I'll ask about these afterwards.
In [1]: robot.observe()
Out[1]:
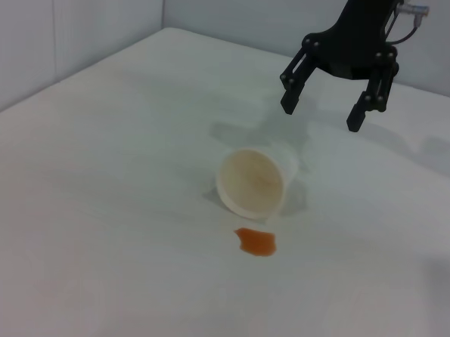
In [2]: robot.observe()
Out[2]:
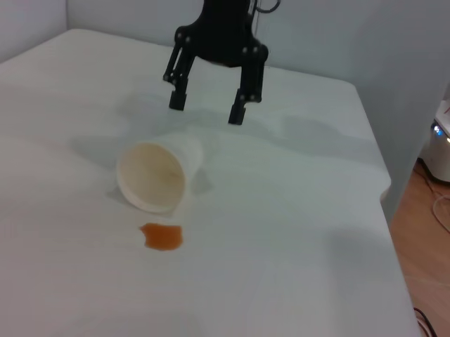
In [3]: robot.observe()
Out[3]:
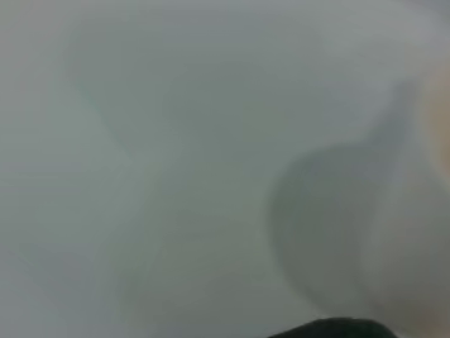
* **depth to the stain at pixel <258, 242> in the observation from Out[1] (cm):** 42.8
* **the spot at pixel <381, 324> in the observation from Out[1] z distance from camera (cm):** 37.0
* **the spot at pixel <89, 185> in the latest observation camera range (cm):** 25.6
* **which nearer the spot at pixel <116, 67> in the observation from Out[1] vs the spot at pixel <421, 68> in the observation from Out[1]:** spot at pixel <116, 67> in the observation from Out[1]
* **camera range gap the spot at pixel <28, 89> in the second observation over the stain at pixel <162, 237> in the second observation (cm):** 21.8
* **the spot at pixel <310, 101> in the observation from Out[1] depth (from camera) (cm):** 74.8
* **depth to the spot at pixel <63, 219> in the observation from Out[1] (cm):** 40.7
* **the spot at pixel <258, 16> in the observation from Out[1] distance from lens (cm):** 90.4
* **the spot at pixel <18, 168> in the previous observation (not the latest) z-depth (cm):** 44.3
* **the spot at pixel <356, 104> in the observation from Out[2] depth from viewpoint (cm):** 77.4
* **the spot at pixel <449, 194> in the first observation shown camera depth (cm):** 56.8
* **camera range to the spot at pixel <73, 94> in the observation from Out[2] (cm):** 61.6
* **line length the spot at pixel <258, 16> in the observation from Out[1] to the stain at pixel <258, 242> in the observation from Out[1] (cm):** 60.1
